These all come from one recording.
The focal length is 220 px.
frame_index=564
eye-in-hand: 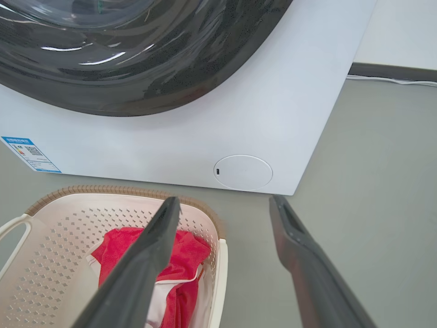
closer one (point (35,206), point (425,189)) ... Point (35,206).
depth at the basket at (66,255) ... 36.2 cm.
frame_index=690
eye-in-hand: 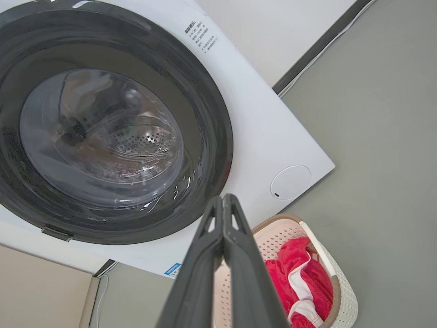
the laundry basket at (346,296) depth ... 31.6 cm.
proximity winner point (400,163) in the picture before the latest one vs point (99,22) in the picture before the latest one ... Point (99,22) in the picture before the latest one.
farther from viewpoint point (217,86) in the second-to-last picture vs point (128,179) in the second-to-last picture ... Point (128,179) in the second-to-last picture.
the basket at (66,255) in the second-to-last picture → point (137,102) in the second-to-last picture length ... 28.1 cm.
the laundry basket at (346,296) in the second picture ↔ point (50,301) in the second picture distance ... 162.5 cm.
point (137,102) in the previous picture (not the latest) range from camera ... 30.2 cm.
